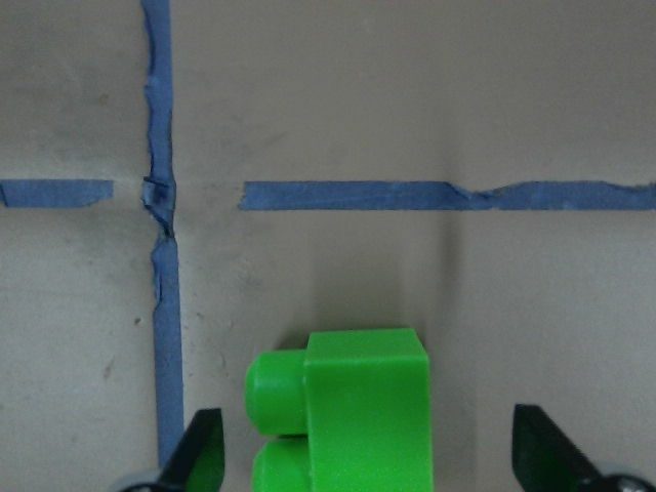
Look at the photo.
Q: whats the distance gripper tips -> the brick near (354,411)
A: 1.9 centimetres
